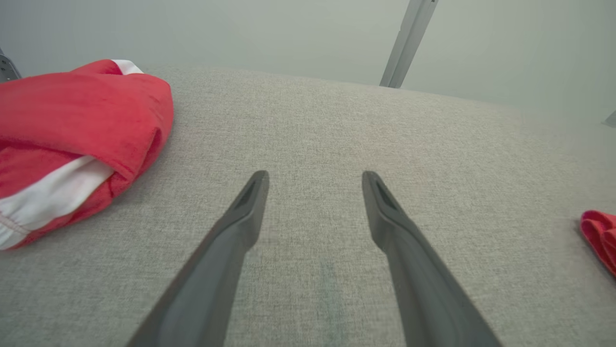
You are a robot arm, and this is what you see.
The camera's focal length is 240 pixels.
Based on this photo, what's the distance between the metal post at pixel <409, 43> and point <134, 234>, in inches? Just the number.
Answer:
27.8
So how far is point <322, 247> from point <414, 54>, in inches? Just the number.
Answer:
26.3
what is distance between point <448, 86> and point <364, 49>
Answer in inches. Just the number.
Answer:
12.3
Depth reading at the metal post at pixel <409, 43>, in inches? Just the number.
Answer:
24.1
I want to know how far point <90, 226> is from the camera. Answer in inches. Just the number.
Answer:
5.4
